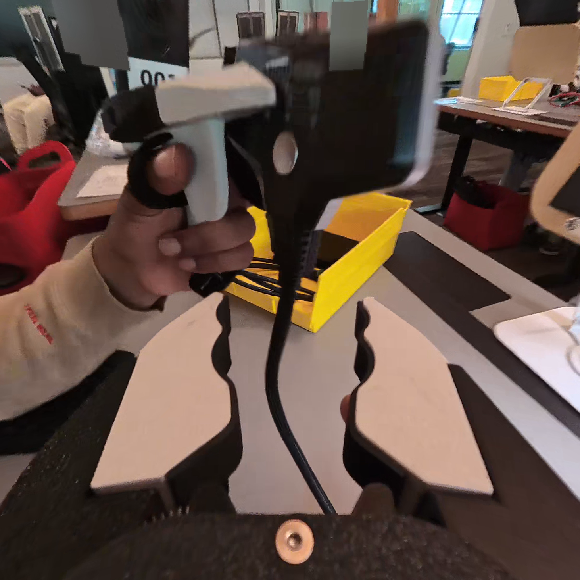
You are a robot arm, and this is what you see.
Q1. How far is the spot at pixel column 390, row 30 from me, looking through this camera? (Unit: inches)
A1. about 3.4 inches

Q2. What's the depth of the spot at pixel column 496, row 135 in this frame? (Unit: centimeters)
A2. about 177.3 centimeters

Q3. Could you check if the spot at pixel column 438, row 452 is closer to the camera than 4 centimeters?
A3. no

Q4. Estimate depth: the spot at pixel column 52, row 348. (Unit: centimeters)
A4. about 27.2 centimeters

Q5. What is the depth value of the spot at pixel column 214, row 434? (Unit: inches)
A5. about 2.7 inches

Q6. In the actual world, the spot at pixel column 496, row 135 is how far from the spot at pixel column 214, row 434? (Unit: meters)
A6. about 2.212 meters

